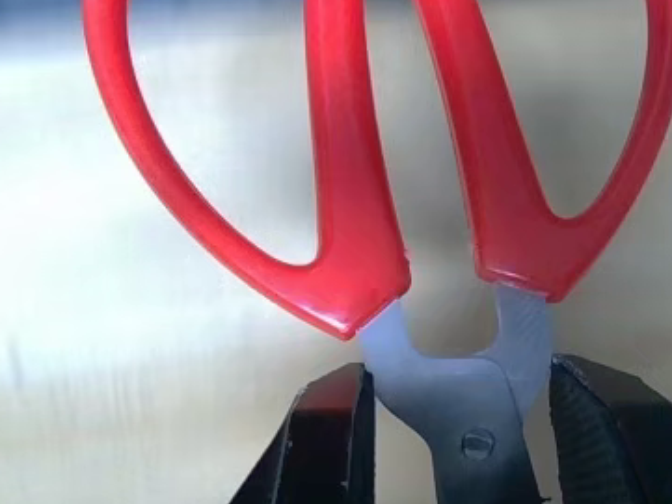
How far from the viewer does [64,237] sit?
0.18 metres

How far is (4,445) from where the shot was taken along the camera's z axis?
160 millimetres

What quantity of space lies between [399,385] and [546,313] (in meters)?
0.02

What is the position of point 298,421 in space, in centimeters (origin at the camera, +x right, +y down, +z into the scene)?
(-0.4, 1.9, 8.1)

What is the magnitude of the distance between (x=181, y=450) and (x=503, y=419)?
88 mm

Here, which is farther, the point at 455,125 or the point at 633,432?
the point at 455,125

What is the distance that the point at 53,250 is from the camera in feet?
0.60

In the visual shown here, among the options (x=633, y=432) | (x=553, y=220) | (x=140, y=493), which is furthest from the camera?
(x=140, y=493)

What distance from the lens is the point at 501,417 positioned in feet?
0.30

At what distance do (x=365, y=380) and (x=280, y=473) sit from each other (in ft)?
0.07

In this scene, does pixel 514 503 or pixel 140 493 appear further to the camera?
pixel 140 493

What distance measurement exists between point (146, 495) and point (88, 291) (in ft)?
0.17

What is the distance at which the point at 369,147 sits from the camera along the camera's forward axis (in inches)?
3.69

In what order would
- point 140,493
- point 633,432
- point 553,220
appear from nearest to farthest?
point 633,432 → point 553,220 → point 140,493

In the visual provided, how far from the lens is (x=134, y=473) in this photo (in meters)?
0.16

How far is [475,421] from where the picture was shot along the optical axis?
93 millimetres

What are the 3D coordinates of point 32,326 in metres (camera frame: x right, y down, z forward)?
(-0.070, 0.018, 0.173)

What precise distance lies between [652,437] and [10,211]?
0.542 feet

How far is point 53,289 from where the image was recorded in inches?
7.01

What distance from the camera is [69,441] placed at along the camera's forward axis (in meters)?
0.16

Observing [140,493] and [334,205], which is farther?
[140,493]

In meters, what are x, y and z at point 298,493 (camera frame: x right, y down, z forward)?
(-0.004, 0.024, 0.071)
